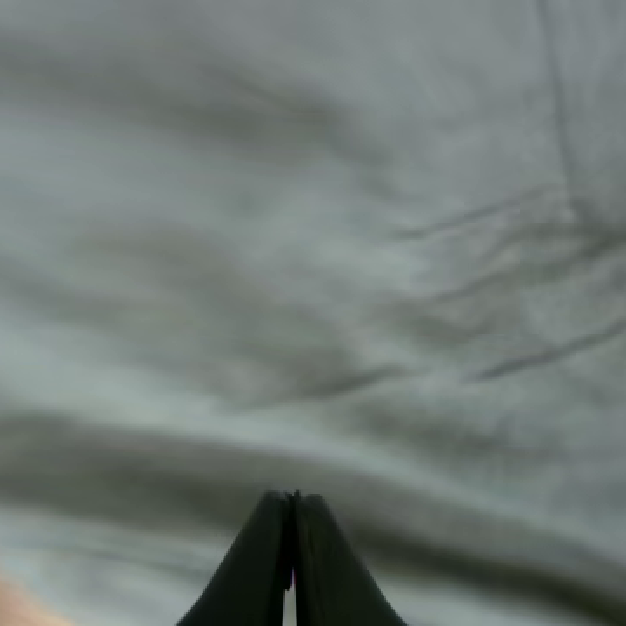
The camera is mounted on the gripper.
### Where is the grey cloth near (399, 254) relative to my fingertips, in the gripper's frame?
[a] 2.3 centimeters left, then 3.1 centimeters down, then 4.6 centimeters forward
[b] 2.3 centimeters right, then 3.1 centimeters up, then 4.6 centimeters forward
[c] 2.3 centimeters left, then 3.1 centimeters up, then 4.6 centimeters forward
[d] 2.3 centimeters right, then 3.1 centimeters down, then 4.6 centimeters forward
b

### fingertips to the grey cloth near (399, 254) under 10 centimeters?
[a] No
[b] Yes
b

